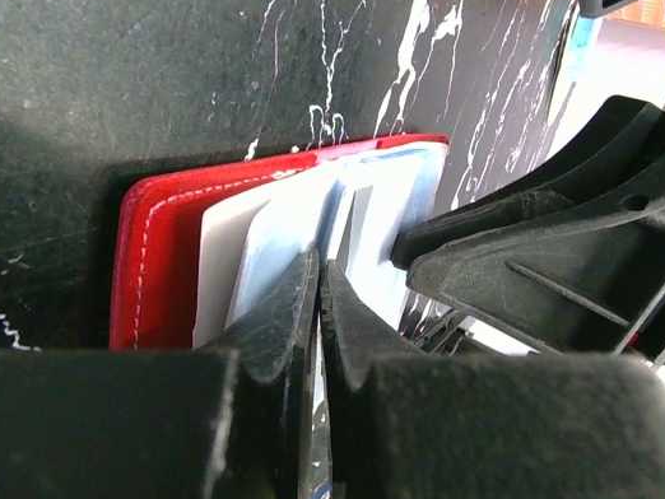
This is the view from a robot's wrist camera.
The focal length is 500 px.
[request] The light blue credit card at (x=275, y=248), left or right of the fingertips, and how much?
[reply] 1.1 centimeters left, more or less.
